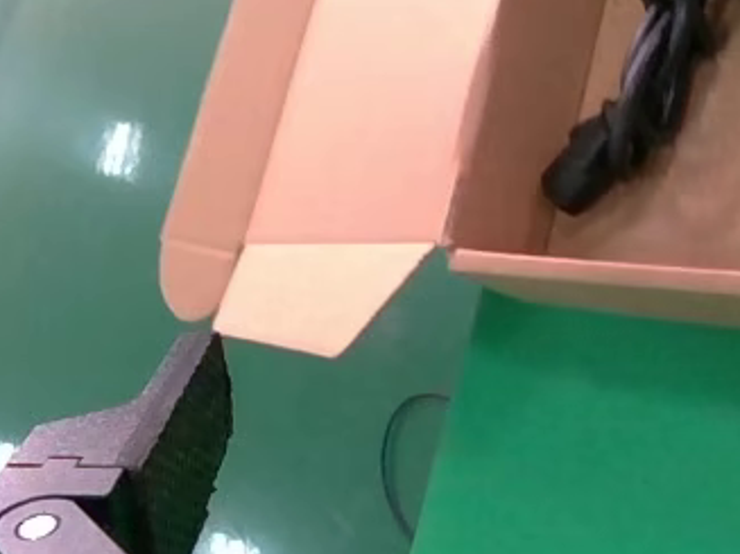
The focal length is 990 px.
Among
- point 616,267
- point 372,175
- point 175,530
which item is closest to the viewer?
point 175,530

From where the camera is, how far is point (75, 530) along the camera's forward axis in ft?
0.357

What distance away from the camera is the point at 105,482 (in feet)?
0.388

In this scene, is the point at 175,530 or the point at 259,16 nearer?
the point at 175,530

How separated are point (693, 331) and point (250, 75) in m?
0.264

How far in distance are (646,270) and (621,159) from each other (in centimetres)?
6.3

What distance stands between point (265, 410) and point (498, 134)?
17.6 cm

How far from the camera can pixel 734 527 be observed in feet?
0.956

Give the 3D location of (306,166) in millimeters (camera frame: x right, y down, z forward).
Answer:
(-26, -49, 444)

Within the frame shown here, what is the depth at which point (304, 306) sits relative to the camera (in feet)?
1.353

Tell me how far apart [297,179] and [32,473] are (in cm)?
33.0

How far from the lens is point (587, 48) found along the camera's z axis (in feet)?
1.216

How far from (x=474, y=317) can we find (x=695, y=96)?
0.379 ft

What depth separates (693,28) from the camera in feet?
1.070

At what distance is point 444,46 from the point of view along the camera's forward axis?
0.404 m

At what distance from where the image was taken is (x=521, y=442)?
34.9 centimetres

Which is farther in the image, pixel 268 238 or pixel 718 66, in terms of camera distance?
pixel 268 238

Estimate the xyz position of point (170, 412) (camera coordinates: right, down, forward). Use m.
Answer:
(-0.026, 0.018, 0.135)

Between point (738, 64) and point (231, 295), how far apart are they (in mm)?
241

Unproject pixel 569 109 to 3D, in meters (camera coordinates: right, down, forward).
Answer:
(0.075, -0.063, 0.367)

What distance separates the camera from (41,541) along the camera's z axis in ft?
0.351

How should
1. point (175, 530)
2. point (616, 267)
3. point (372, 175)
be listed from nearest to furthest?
point (175, 530) < point (616, 267) < point (372, 175)
